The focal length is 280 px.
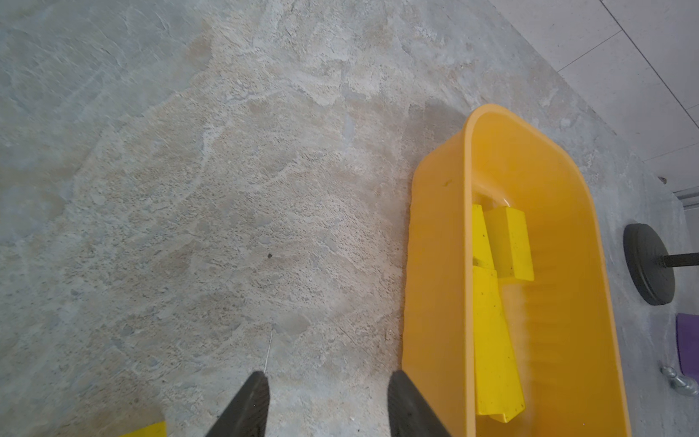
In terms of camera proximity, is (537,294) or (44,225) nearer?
(44,225)

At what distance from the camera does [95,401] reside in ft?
0.371

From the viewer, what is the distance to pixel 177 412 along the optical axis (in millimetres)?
127

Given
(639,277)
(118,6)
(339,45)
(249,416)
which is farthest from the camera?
(639,277)

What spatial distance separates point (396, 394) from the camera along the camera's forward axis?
0.273ft

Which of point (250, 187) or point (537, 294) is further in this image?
point (537, 294)

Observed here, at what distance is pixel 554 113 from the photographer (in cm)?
42.1

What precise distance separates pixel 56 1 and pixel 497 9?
0.474 meters

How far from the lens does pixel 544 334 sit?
250mm

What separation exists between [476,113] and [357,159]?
0.085 meters

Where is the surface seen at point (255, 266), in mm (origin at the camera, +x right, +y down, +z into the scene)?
(-55, 26, 160)

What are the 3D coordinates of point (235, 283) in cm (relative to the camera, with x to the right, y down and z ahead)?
(-6.4, 3.4, 15.3)

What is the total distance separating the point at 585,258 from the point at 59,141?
0.358 metres

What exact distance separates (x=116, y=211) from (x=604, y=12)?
23.66 inches

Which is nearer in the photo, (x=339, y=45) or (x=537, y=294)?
(x=339, y=45)

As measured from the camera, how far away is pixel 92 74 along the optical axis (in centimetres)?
13.9

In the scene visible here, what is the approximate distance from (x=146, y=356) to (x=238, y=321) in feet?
0.141

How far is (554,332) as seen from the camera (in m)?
0.246

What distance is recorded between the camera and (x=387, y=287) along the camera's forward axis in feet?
0.670

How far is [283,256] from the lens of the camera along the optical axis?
0.170 metres

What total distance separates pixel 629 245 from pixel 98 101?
1.976 ft

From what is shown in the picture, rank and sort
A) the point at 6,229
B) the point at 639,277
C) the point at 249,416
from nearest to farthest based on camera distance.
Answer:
the point at 249,416 → the point at 6,229 → the point at 639,277

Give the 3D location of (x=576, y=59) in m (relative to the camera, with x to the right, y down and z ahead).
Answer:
(0.351, -0.231, 0.468)
